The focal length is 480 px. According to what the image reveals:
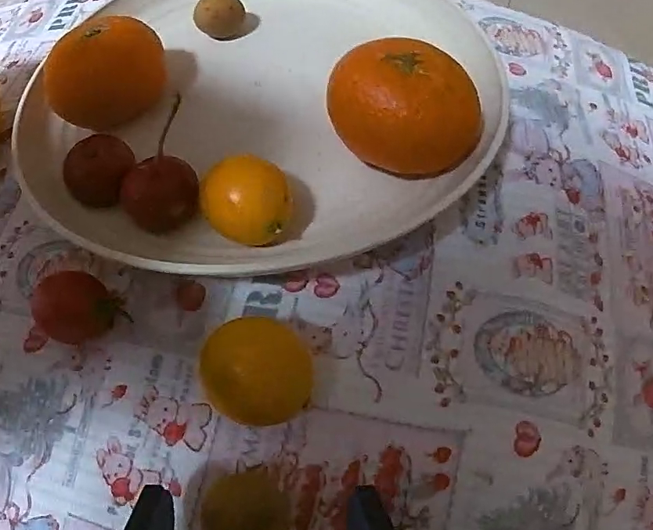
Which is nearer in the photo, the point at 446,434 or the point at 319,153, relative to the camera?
the point at 446,434

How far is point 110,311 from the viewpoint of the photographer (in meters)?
0.139

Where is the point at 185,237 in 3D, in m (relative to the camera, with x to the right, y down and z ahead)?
(-0.046, -0.010, 0.157)

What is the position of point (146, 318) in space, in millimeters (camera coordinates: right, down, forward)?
(-59, 16, 149)

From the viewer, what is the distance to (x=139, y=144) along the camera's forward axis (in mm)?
180

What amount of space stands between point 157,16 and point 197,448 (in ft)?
0.683

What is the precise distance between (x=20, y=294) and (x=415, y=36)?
199mm

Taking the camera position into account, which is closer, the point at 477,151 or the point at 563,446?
the point at 563,446

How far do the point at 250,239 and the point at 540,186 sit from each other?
0.367 feet

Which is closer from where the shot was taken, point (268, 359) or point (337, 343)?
point (268, 359)

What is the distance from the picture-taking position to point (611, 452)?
12.7 centimetres

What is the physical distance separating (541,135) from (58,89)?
19.4cm

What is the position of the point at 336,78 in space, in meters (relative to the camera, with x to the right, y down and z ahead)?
(0.005, -0.063, 0.155)

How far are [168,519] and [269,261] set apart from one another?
0.241 ft

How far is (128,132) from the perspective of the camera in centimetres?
18.3

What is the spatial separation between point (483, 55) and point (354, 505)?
175 millimetres

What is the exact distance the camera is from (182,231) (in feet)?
0.519

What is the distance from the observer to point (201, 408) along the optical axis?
0.136 meters

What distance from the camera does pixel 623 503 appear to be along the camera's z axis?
11.9 cm

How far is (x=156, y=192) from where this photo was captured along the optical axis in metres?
0.150

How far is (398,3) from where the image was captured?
0.208m

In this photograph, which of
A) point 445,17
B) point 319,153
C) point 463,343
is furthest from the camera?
point 445,17

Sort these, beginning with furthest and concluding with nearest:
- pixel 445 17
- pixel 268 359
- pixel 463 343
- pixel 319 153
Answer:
1. pixel 445 17
2. pixel 319 153
3. pixel 463 343
4. pixel 268 359
